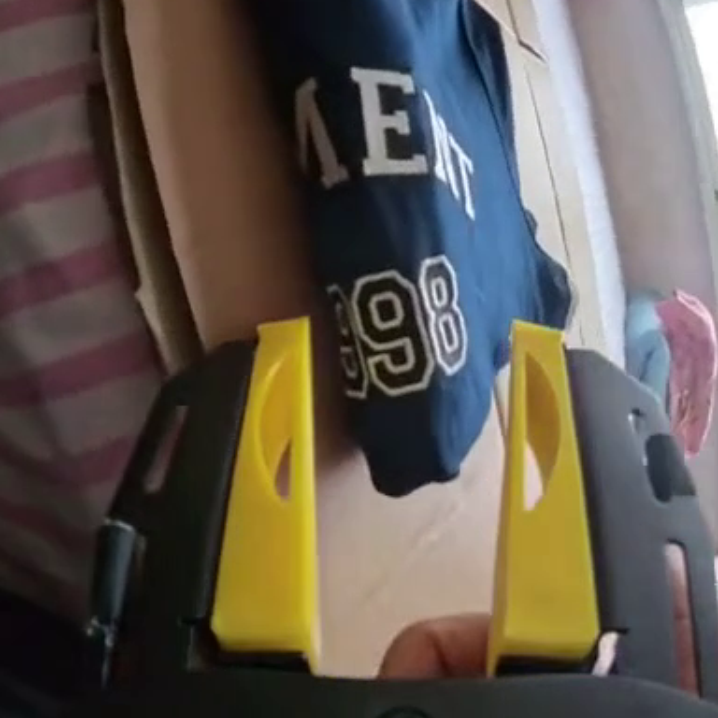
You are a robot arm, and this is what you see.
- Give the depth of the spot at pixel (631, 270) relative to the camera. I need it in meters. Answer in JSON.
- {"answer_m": 2.595}
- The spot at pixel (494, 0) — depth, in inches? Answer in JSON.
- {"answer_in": 30.7}
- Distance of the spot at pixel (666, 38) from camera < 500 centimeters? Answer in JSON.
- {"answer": true}
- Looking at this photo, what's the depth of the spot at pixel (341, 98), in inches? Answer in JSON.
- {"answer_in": 9.8}
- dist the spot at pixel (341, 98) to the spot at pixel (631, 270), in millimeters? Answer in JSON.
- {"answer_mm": 2801}
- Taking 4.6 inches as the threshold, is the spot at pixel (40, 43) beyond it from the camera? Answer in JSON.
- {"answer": true}
